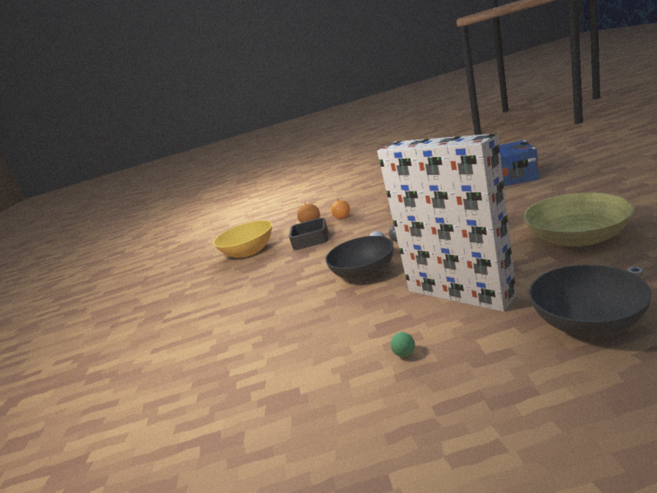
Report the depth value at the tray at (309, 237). 125.4 cm.
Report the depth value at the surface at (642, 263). 78.6 cm.
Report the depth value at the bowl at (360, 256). 108.2 cm.
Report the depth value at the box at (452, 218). 75.0 cm.
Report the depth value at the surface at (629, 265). 79.0 cm.
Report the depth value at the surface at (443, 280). 82.8 cm.
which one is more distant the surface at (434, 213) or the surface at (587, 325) The surface at (434, 213).
